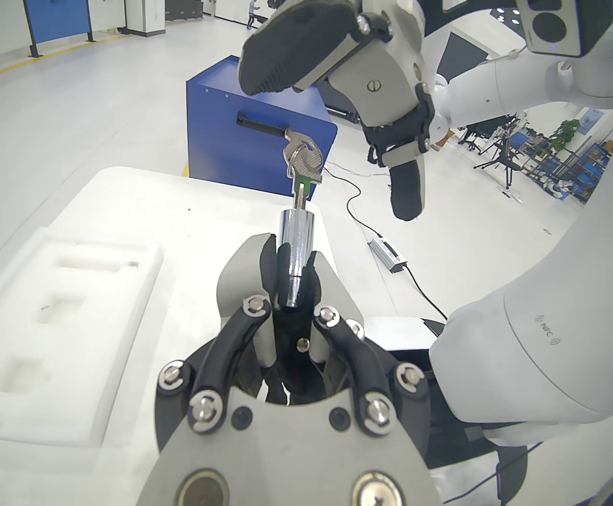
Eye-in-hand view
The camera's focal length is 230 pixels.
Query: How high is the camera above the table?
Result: About 14.8 inches.
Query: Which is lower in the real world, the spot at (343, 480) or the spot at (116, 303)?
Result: The spot at (116, 303).
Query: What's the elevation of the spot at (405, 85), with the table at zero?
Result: About 14.6 inches.
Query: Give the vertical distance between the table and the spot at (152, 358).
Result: About 0.0 inches.
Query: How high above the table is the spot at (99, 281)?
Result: About 1.0 inches.
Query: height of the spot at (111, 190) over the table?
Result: About 0.0 inches.
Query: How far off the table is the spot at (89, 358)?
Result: About 1.3 inches.
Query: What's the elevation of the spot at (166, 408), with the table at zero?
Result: About 11.7 inches.
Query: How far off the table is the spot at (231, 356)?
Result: About 11.8 inches.
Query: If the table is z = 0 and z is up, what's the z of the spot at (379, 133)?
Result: About 13.4 inches.
